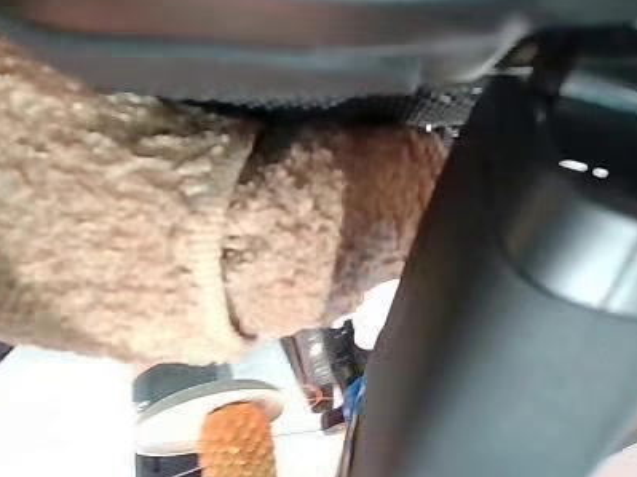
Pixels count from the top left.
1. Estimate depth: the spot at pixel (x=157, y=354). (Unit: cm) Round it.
Approximately 10 centimetres.
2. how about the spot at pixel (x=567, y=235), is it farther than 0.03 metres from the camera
Yep.
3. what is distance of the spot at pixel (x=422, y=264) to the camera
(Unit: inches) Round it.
Approximately 3 inches.
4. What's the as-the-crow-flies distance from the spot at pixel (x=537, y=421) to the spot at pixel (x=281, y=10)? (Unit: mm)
Approximately 60 millimetres.
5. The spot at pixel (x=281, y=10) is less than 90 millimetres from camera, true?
Yep.
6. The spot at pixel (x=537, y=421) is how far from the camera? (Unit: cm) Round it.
Approximately 6 centimetres.
